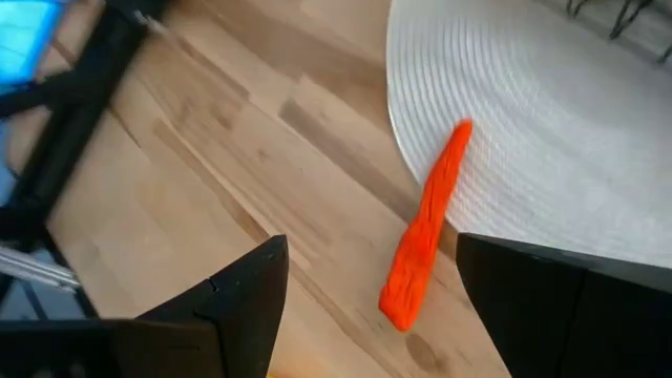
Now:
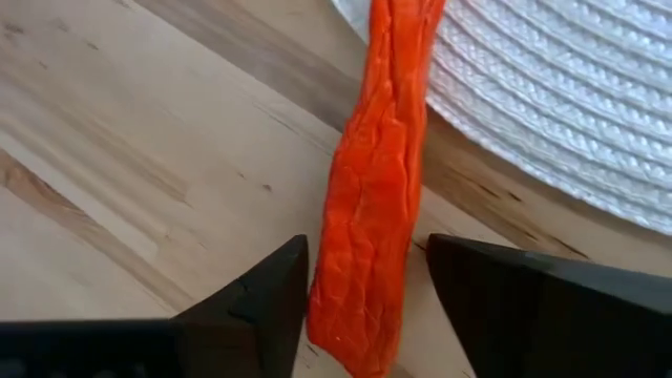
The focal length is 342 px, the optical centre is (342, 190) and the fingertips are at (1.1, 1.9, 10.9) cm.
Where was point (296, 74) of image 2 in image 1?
[386, 192]
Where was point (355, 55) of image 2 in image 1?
[414, 189]
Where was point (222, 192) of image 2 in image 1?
[349, 243]
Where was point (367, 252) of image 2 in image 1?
[410, 276]
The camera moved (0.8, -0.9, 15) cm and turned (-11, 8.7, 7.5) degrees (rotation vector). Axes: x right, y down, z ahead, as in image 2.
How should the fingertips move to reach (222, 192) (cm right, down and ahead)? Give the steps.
In image 1: (349, 243)
Lens distortion: small
With the camera's turn undone = (349, 243) rotated by (11, -8.7, -7.5) degrees = (300, 179)
Parallax in x = 300 - 222 = 78 px
Pixels from centre = 300 - 342 = -42 px
Depth = (focal length * move right - pixels from centre * move ahead) / parallax = (342 * 0.8 - (-42) * 15) / 78 = (273.6 - (-630)) / 78 = 903.6 / 78 = 11.6 cm
Right of the camera = (x - centre x) * depth / focal length = (222 - 342) * 11.6 / 342 = -4.1 cm
Down from the camera = (y - centre y) * depth / focal length = (192 - 190) * 11.6 / 342 = 0.1 cm
From the fingertips = (right, down, depth) - fingertips = (-4.1, 0.1, 11.6) - (1.1, 1.9, 10.9) = (-5.2, -1.8, 0.7) cm
Between the fingers? no
